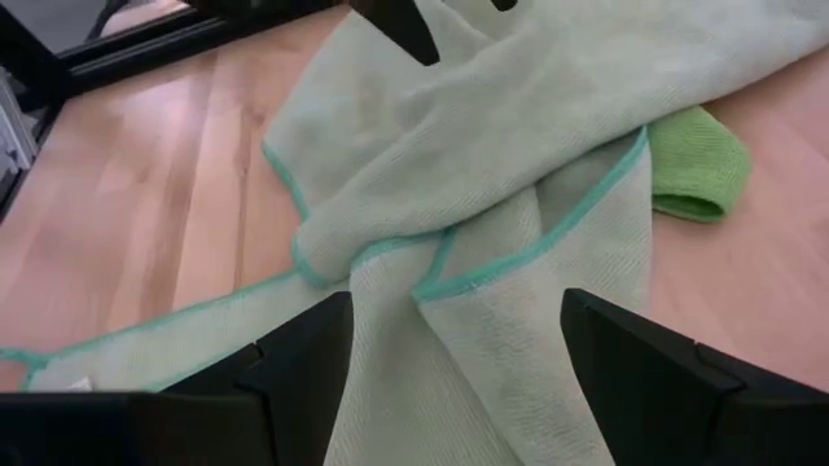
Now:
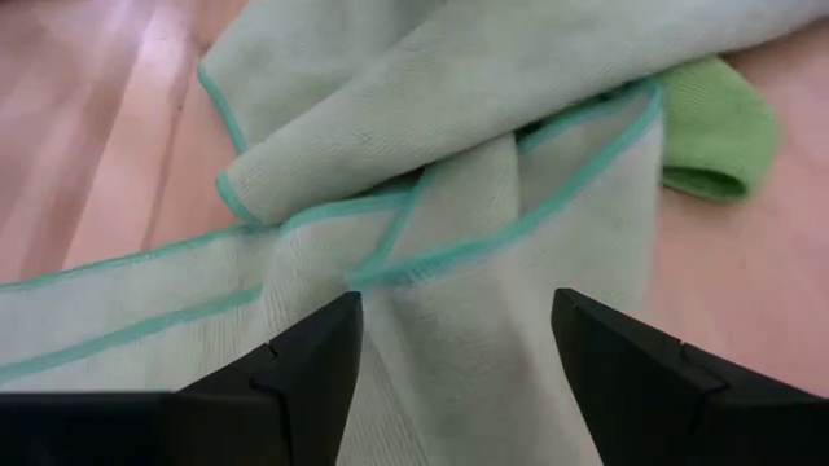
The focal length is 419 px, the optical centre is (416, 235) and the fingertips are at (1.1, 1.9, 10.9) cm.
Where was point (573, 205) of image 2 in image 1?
[582, 222]
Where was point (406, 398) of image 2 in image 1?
[472, 382]
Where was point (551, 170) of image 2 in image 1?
[563, 199]
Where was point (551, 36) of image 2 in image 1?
[553, 107]
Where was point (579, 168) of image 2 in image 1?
[585, 195]
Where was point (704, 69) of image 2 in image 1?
[684, 115]
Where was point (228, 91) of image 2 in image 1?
[291, 165]
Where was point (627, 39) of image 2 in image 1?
[618, 102]
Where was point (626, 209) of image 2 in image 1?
[625, 223]
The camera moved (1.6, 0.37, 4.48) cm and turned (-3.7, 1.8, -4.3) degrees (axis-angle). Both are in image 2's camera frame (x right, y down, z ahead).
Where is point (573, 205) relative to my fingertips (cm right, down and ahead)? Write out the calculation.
Same point in image 1: (582, 222)
Lens distortion: small, but the shift is too small to rely on once the turn is undone
Depth ~ 16.0 cm
Right of the camera = (x - centre x) * depth / focal length = (573 - 416) * 16.0 / 419 = 6.0 cm
Down from the camera = (y - centre y) * depth / focal length = (205 - 235) * 16.0 / 419 = -1.1 cm
Offset = (right, down, depth) - fingertips = (6.0, -1.1, 16.0) - (1.1, 1.9, 10.9) = (4.9, -3.0, 5.1) cm
Between the fingers? no
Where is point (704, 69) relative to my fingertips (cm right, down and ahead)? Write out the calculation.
Same point in image 1: (684, 115)
Lens distortion: small
With the camera's turn undone = (684, 115) rotated by (3.7, -1.8, 4.3) degrees = (680, 108)
Disparity in y = 108 - 69 = 39 px
Pixels from centre = 108 - 235 = -127 px
Depth = (focal length * move down - pixels from centre * move ahead) / disparity = (419 * 0.37 - (-127) * 4.48) / 39 = (155.03 - (-568.96)) / 39 = 723.99 / 39 = 18.6 cm
Right of the camera ~ 13.0 cm
Down from the camera ~ -7.5 cm
Offset = (right, down, depth) - fingertips = (13.0, -7.5, 18.6) - (1.1, 1.9, 10.9) = (11.9, -9.4, 7.7) cm
Between the fingers? no
